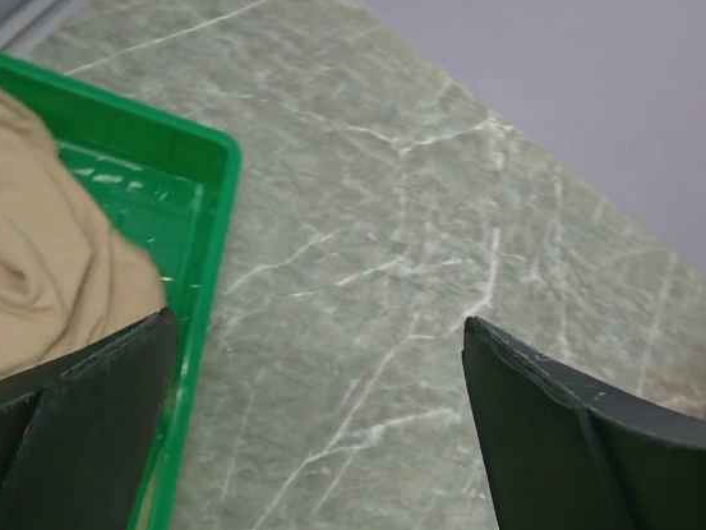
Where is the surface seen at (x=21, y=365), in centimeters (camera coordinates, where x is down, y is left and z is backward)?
(5.7, 18.8, -27.4)

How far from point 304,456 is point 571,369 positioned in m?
0.317

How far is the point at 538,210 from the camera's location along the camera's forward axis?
0.621m

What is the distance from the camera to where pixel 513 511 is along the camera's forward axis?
0.106m

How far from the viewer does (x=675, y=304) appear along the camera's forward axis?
70.0cm

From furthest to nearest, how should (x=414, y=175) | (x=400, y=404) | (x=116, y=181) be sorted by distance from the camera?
(x=414, y=175) → (x=400, y=404) → (x=116, y=181)

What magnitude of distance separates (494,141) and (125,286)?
47.3 centimetres

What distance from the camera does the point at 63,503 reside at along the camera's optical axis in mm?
87

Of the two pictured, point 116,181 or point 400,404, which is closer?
point 116,181

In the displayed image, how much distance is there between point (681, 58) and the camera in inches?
20.99

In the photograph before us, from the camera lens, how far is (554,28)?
0.549m

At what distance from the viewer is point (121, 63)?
0.417 meters

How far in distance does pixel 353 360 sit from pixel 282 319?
7.1cm

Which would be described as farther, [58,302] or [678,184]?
[678,184]

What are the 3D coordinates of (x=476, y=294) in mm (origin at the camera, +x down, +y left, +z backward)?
(31, -129, -524)

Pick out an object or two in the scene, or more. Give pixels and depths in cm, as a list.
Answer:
- green tray [206, 212]: 37.8 cm
- crumpled tan t-shirt [8, 238]: 29.1 cm

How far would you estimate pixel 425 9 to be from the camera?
0.575 m

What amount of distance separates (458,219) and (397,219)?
8.2cm
